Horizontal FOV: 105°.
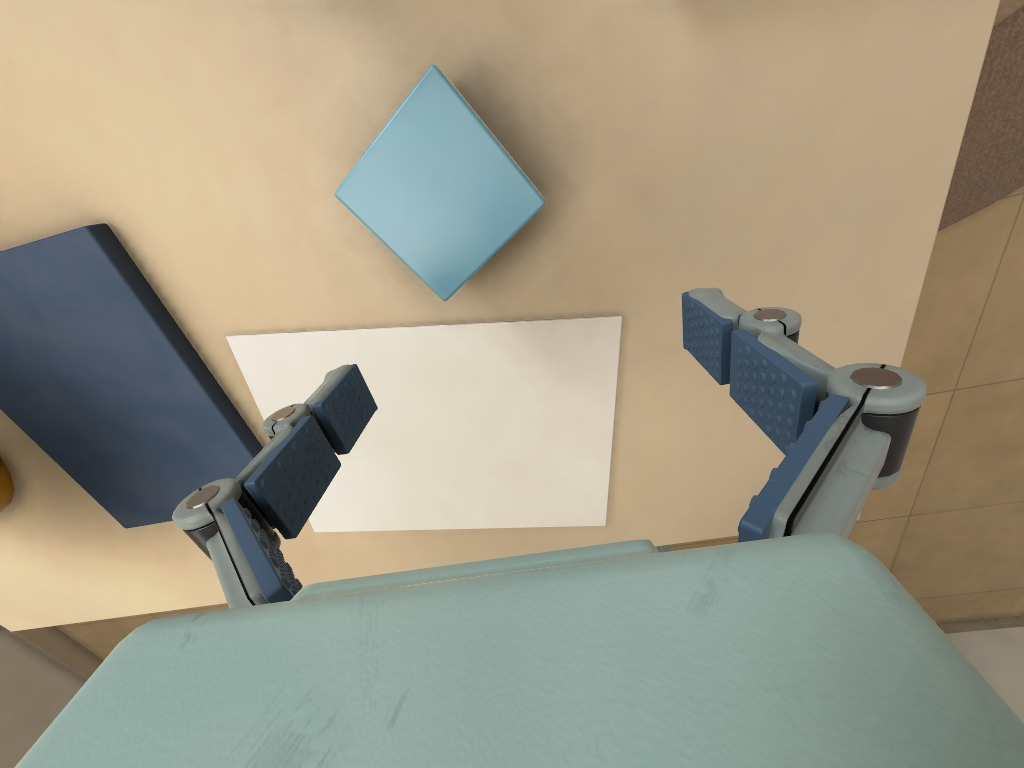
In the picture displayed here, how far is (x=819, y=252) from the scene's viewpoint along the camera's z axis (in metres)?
0.26

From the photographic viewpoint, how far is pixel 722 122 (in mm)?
228

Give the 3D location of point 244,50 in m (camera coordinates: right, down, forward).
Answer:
(-0.148, -0.184, 0.217)

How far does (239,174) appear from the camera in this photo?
0.812 feet

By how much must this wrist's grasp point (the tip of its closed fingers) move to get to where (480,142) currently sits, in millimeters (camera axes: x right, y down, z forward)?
(-17, -106, 23)

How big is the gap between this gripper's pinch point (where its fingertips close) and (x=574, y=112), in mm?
159

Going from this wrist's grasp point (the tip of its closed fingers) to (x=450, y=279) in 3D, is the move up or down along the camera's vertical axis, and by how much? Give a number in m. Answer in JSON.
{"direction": "up", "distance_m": 0.048}

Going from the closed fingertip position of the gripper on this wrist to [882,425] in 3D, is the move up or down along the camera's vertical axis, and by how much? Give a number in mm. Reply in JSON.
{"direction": "down", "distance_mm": 21}

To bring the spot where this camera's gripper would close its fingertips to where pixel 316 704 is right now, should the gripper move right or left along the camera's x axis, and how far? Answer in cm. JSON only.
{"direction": "left", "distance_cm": 2.1}

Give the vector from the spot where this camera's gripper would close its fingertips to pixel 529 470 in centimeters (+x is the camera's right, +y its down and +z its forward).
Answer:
(1.4, 9.1, 18.9)

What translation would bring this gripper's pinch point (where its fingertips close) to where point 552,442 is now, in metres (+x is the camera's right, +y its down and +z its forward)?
(0.033, 0.063, 0.172)

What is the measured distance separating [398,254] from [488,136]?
76mm

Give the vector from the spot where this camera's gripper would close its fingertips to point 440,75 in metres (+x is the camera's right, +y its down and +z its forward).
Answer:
(-0.035, -0.129, 0.011)

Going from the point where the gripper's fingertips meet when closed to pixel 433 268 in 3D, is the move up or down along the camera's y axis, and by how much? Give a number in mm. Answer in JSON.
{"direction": "up", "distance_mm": 53}

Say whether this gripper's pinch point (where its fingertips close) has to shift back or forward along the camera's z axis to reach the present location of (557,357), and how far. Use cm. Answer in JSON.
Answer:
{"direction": "forward", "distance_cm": 13.2}

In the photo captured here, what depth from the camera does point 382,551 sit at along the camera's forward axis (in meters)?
0.42

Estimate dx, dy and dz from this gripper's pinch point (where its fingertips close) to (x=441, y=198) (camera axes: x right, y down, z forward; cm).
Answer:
(-3.9, -8.4, 3.6)

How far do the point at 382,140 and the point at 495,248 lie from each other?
75 millimetres

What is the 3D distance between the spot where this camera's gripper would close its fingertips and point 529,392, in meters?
0.15

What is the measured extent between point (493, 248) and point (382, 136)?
7.5 centimetres
